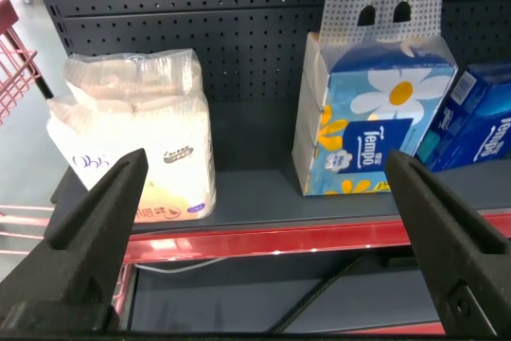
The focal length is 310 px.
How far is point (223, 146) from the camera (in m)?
0.478
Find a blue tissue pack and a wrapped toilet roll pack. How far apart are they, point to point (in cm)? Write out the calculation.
Blue tissue pack: pixel (374, 123), depth ≈ 33.0 cm
Wrapped toilet roll pack: pixel (143, 123), depth ≈ 30.6 cm
Difference across the image ≈ 23.7 cm
Depth difference = 33.0 - 30.6 = 2.4 cm
Total distance = √(difference across the image² + depth difference²) = √(23.7² + 2.4²) = 23.8 cm
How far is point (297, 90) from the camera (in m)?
0.554
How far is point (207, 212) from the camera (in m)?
0.396
